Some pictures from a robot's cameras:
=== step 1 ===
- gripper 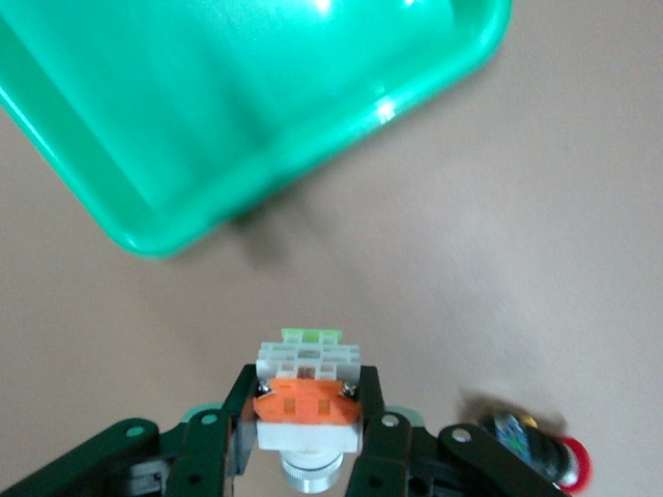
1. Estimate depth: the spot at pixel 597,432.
About 0.308 meters
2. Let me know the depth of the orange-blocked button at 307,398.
About 0.139 meters
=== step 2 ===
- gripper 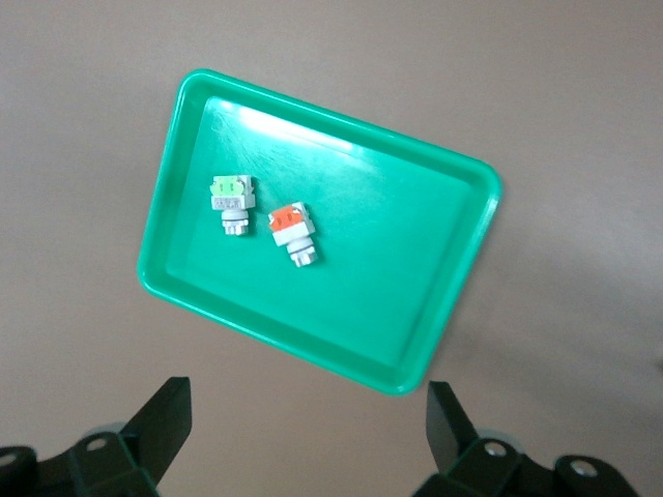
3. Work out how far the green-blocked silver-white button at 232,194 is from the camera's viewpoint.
About 0.410 meters
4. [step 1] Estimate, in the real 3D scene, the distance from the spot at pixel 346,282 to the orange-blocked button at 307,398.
About 0.137 meters
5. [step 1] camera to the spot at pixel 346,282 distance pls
About 0.272 meters
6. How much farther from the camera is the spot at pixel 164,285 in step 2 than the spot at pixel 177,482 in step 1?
0.377 meters
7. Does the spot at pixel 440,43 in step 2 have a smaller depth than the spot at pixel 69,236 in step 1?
No
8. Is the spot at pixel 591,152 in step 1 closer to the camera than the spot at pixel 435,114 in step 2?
Yes
